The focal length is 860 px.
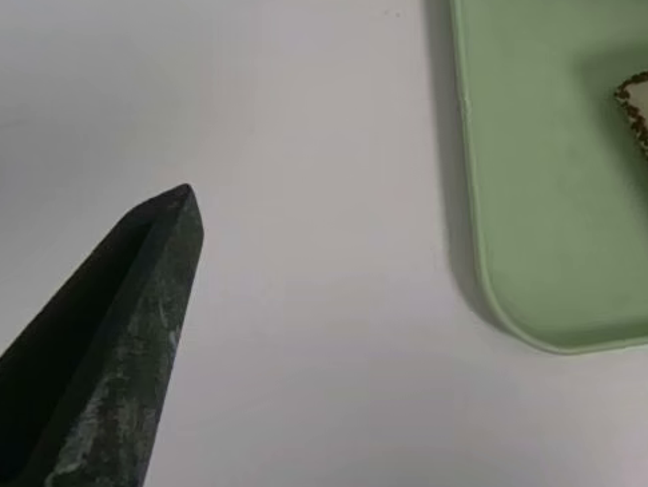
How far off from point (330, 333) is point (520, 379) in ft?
0.230

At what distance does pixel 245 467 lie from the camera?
296 millimetres

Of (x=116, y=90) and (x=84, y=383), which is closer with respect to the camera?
(x=84, y=383)

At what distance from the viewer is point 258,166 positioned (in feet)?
0.974

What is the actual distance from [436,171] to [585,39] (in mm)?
75

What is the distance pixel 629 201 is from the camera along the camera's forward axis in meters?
0.306

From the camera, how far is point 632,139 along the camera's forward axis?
0.306 meters

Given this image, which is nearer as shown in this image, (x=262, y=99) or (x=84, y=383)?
(x=84, y=383)

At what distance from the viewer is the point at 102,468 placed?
0.296ft

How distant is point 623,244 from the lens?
306mm

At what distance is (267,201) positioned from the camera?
11.70 inches

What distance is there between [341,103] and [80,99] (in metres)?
0.084

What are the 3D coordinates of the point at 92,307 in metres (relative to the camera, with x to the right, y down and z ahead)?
(-0.025, 0.007, 0.100)

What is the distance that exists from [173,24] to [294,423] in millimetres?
139

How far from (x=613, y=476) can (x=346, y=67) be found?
17.7 cm

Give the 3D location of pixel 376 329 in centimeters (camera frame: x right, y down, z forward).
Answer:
(1.9, 3.0, 30.0)

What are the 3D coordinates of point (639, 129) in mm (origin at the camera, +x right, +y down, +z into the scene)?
(113, -41, 297)

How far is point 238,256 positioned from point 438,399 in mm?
85

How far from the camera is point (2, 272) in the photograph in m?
0.290

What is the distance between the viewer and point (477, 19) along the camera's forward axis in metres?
0.302

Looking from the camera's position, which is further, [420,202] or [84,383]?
[420,202]
